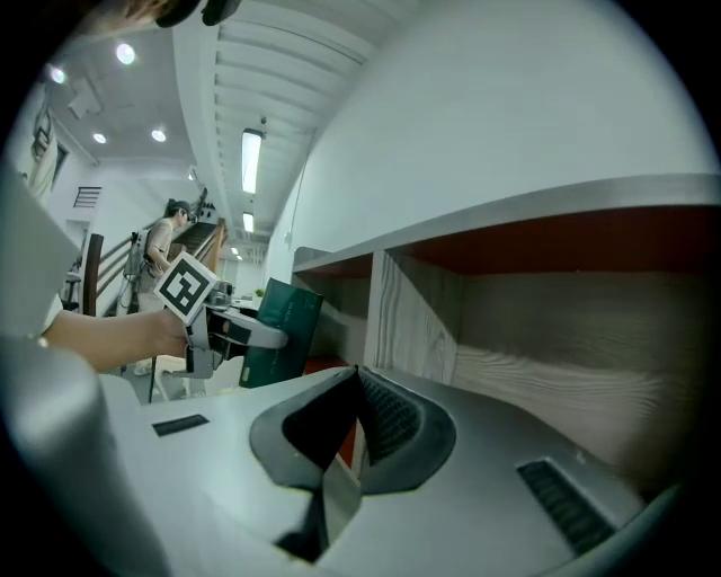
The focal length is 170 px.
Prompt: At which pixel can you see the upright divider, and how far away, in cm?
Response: [412, 327], 14 cm

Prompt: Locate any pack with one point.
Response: [294, 316]

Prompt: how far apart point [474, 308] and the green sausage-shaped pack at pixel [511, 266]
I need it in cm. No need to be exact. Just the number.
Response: can't see any green sausage-shaped pack

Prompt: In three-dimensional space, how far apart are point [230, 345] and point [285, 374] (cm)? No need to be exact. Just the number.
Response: 9

